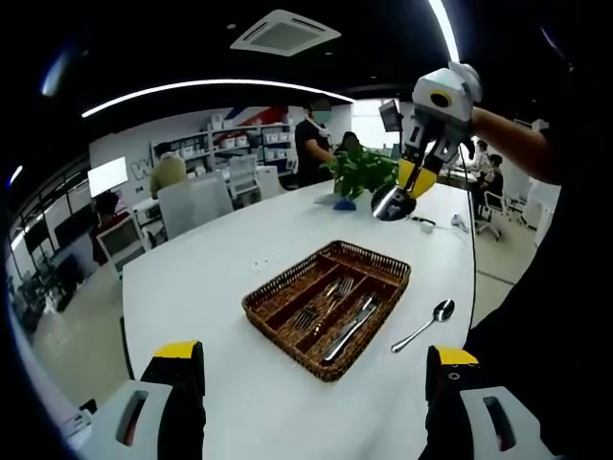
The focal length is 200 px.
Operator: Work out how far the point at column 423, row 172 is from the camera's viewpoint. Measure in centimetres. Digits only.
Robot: 20.8
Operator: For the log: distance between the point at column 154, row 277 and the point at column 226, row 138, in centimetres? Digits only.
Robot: 497.6
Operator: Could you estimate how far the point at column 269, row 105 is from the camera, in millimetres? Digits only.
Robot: 4600
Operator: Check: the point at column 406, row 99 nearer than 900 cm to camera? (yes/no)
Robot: Yes
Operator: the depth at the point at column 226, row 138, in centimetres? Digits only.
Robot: 420.2
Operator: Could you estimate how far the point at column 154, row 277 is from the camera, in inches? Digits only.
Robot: 22.2
